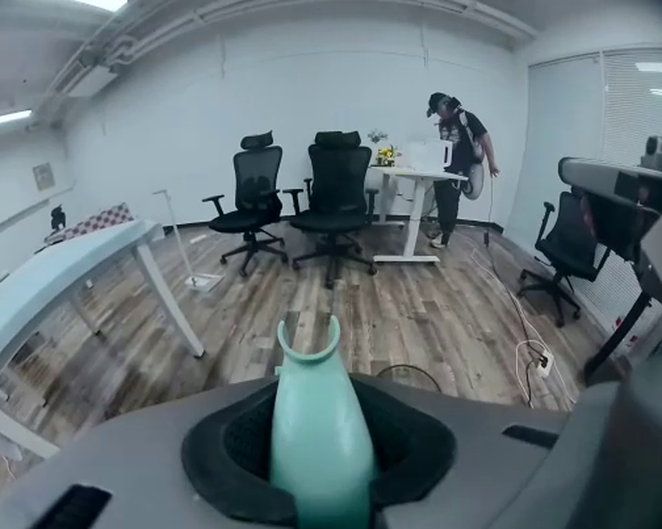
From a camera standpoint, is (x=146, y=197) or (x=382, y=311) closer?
(x=382, y=311)

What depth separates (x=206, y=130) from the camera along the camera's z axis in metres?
2.133

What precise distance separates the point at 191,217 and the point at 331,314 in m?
2.971

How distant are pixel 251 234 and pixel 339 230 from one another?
0.896 meters

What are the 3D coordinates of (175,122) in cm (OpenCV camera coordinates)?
(-214.4, -207.9, 201.7)

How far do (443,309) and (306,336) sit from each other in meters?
0.900

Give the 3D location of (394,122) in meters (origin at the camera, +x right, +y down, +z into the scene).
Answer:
(0.790, -1.722, 2.116)

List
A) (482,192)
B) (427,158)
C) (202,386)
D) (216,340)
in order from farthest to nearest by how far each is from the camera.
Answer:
1. (482,192)
2. (427,158)
3. (216,340)
4. (202,386)

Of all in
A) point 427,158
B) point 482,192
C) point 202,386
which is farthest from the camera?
point 482,192

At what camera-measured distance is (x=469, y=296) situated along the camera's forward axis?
131.8 cm

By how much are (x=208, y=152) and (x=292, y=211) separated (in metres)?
1.477

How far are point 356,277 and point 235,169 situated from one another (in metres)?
1.524

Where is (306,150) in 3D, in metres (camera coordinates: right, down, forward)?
(-0.287, -1.450, 2.325)

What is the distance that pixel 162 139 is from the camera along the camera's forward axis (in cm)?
210.6

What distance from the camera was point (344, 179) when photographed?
1608 millimetres

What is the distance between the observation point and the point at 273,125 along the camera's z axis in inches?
85.05

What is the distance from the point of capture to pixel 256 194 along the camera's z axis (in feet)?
5.606

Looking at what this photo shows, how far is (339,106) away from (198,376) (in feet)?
9.418

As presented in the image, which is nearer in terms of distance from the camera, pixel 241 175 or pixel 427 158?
pixel 427 158

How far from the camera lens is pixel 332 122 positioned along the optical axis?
7.058ft

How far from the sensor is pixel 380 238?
7.092ft

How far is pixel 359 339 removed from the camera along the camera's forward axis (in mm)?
1021
